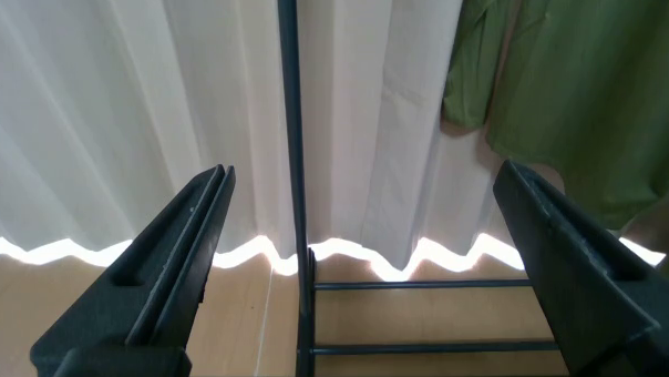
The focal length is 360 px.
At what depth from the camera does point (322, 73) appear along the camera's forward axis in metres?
0.680

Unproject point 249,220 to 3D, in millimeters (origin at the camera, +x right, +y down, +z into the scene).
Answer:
(-217, 80, 933)

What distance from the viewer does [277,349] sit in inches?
32.09

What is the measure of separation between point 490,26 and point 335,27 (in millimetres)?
256

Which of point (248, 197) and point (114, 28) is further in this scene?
point (248, 197)

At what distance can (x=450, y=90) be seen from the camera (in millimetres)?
651

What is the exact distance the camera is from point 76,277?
991 millimetres

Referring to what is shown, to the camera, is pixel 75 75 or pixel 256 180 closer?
pixel 75 75

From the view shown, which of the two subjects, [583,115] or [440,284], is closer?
[583,115]

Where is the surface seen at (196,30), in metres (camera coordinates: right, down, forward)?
(-0.224, -0.257, 0.588)

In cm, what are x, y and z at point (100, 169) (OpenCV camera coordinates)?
(-49.6, -4.1, 76.6)

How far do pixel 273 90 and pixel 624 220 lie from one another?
0.601 m

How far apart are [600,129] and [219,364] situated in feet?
2.767

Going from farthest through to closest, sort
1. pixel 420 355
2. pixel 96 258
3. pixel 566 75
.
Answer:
pixel 96 258, pixel 420 355, pixel 566 75

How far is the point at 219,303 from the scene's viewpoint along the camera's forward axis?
91.0cm

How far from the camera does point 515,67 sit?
1.864 ft

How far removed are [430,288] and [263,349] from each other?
432 millimetres

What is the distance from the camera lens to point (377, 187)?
82.6 cm

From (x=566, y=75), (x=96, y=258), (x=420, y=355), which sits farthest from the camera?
(x=96, y=258)

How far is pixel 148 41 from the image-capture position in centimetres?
59.8

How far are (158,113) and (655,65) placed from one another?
78.3 centimetres

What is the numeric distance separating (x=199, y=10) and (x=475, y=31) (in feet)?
1.443

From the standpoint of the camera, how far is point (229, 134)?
0.738 m
